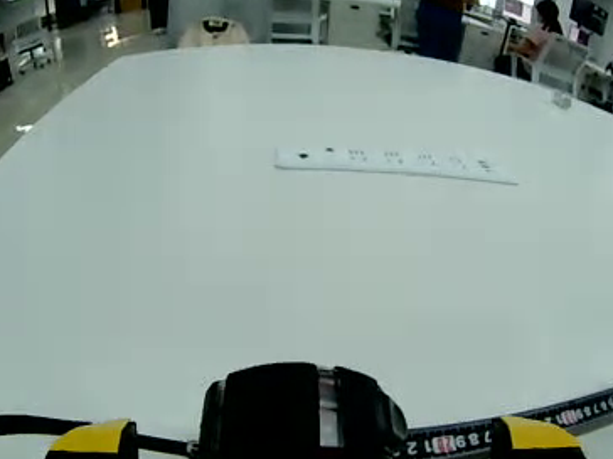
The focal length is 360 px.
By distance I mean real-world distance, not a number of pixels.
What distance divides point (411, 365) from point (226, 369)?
118mm

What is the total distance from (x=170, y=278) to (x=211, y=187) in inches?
4.57

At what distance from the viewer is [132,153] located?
0.39 m

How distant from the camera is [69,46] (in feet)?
12.63

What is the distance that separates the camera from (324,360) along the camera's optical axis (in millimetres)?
213

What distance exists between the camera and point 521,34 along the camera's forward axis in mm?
2450

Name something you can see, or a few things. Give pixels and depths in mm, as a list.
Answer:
- black tape measure (300, 426): 108 mm

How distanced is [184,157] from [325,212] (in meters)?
0.18

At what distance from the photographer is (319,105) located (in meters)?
0.51

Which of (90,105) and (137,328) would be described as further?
(90,105)

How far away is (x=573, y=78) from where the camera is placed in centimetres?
214.2

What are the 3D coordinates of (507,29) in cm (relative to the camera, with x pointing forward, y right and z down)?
(253.0, 180.9, -189.2)

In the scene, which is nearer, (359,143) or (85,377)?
(85,377)

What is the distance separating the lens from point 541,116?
62.0 centimetres

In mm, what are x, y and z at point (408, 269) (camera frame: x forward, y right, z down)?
(274, 80, 32)

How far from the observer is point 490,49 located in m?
2.65

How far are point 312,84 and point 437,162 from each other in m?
0.28

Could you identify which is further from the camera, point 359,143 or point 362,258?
point 359,143
